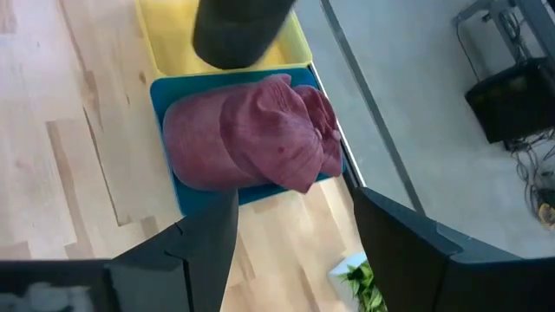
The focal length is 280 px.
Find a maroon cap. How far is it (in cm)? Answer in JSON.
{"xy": [251, 133], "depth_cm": 36.3}
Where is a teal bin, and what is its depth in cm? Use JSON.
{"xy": [172, 87], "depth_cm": 39.1}
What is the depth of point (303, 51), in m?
0.499
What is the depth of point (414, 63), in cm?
210.8
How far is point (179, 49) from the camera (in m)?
0.456
